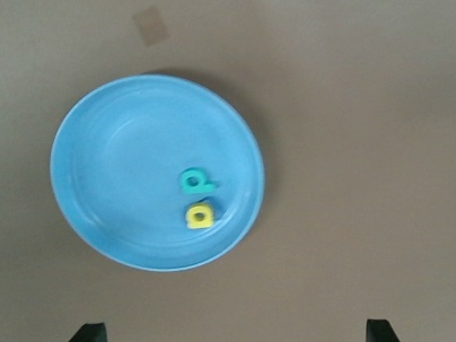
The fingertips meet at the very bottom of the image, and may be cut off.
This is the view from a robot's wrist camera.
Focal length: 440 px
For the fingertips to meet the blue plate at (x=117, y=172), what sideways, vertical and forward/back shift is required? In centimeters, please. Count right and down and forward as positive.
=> [-13.4, -3.2, 26.2]
